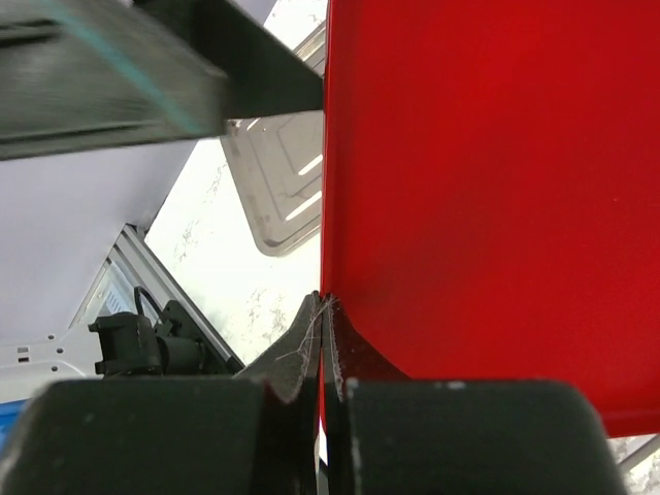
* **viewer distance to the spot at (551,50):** 13cm
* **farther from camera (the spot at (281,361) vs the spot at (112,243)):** the spot at (112,243)
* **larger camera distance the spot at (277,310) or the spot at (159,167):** the spot at (159,167)
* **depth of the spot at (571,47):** 13cm
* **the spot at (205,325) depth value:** 56cm
